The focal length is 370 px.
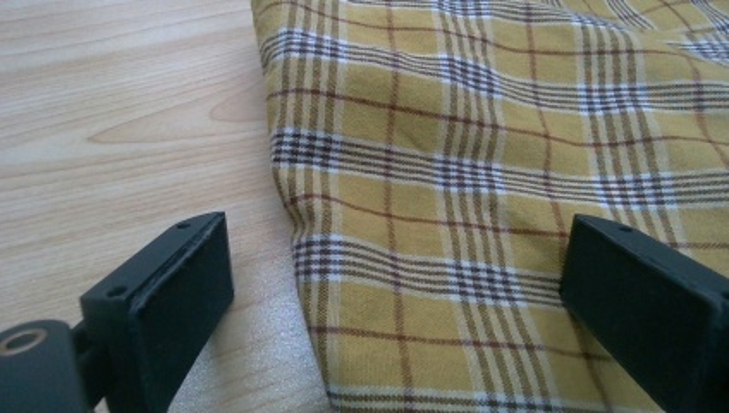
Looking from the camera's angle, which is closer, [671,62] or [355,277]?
[355,277]

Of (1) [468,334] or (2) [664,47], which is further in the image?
(2) [664,47]

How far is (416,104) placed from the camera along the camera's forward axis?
10.3cm

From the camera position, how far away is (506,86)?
0.112 m

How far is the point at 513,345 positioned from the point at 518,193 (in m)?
0.041

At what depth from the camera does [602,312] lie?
7.3 centimetres

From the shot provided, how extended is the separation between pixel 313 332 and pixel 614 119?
107mm

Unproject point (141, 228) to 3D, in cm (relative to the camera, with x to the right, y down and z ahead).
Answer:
(-6.4, 0.6, 10.7)

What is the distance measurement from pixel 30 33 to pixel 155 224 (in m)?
0.110

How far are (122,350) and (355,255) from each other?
0.046 meters

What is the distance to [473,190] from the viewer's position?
10.2 cm

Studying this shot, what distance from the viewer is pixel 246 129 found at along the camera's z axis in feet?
0.406

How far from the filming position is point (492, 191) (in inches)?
4.04

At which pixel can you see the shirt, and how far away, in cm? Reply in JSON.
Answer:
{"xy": [482, 172], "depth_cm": 10.5}

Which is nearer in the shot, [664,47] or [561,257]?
[561,257]

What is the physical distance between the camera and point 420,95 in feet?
0.338

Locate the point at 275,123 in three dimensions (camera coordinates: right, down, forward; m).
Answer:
(-0.023, -0.022, 0.097)

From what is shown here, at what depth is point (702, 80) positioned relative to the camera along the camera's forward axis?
4.38 inches
